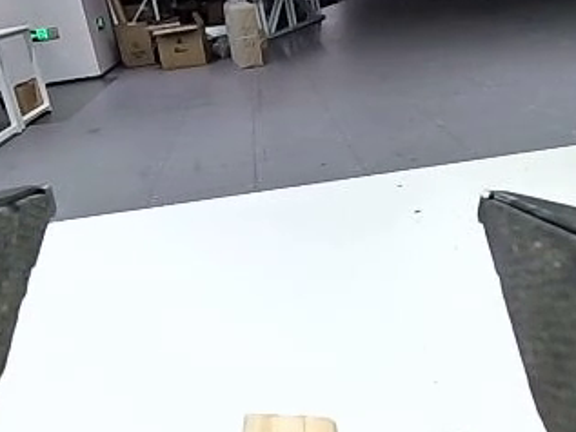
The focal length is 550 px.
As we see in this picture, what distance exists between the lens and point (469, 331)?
0.282 metres

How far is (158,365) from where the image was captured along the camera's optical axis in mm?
291

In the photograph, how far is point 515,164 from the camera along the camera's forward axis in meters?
0.450

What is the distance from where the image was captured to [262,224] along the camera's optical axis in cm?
41.8

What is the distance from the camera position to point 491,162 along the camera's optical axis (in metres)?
0.459

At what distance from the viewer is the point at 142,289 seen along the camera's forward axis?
36.0 centimetres

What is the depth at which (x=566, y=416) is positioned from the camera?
75mm

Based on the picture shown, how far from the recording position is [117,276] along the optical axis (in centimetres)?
37.8

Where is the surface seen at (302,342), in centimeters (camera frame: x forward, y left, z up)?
(29.2, -0.7, -6.5)

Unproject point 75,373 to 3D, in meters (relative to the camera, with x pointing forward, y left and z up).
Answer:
(0.294, 0.112, -0.082)

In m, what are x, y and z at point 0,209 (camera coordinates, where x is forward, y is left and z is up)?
(0.081, 0.043, 0.001)

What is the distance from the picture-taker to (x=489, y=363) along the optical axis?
0.857 ft
